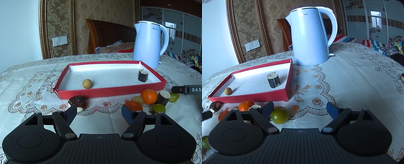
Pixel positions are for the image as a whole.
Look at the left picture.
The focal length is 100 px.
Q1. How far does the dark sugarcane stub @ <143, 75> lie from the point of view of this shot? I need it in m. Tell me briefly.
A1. Roughly 0.311 m.

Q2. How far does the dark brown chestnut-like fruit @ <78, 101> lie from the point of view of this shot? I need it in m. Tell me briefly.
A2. Roughly 0.209 m.

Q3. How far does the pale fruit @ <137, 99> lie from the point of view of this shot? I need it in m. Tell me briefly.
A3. Roughly 0.212 m.

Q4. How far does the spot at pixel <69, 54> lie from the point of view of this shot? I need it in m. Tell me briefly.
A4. Roughly 1.062 m.

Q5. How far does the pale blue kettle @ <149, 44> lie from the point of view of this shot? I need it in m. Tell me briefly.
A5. Roughly 0.410 m.

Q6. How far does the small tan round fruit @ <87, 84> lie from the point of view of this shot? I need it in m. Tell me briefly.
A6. Roughly 0.276 m.

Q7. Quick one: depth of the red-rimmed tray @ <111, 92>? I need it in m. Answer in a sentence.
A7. It's about 0.246 m away.

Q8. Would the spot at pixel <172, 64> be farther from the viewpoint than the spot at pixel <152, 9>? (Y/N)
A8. N

